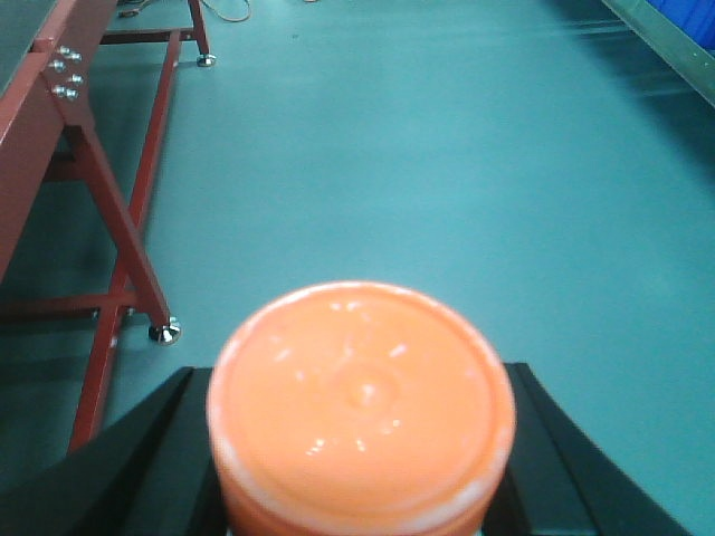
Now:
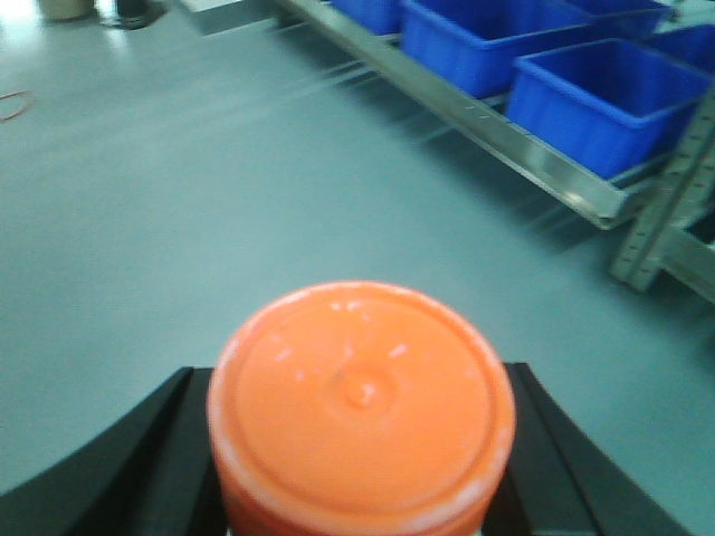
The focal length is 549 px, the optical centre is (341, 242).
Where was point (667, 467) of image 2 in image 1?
[701, 468]
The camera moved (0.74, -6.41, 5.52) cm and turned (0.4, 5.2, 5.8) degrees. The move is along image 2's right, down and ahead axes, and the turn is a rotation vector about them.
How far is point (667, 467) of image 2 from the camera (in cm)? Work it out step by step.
Same point in image 1: (701, 468)
Lens distortion: small
Corrected for the turn = (701, 468) rotated by (-0.4, -5.2, -5.8) degrees = (654, 427)
Parallax in y = 427 - 467 = -40 px
Pixels from centre = 427 - 242 = 185 px
Depth = (focal length · move down - pixels from centre · move ahead) / parallax = (549 · (-6.41) - 185 · 5.52) / (-40) = (-3519.09 - 1021.2) / (-40) = -4540.29 / (-40) = 113.5 cm
